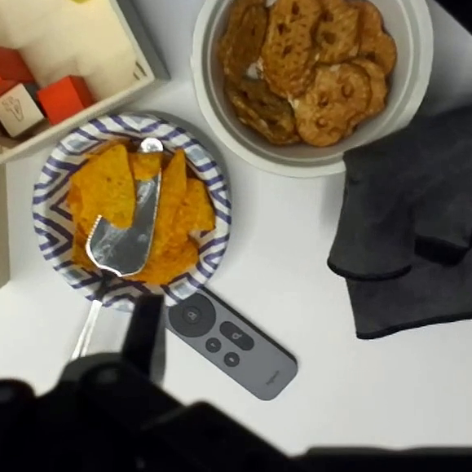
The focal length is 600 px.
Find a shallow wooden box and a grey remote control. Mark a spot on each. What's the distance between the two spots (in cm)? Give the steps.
Shallow wooden box: at (84, 41), depth ~ 45.2 cm
Grey remote control: at (232, 346), depth ~ 49.3 cm
Offset across the image ~ 26.3 cm
Depth offset = 49.3 - 45.2 = 4.1 cm
Total distance = sqrt(offset across the image**2 + depth offset**2) = sqrt(26.3**2 + 4.1**2) = 26.6 cm
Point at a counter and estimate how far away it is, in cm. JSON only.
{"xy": [377, 404], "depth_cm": 49.8}
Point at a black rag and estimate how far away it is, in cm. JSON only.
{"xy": [449, 221], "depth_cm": 44.1}
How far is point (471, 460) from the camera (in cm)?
9.5
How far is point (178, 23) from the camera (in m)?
0.441
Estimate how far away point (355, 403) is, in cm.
50.0
